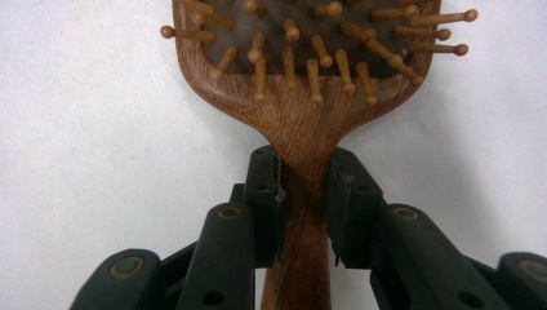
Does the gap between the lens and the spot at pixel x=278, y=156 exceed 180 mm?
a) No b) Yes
a

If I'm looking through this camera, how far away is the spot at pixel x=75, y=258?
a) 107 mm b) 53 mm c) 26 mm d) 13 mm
a

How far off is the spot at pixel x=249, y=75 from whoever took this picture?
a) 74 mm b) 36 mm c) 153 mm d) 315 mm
a

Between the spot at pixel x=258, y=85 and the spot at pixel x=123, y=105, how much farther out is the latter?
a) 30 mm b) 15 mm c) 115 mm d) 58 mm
a

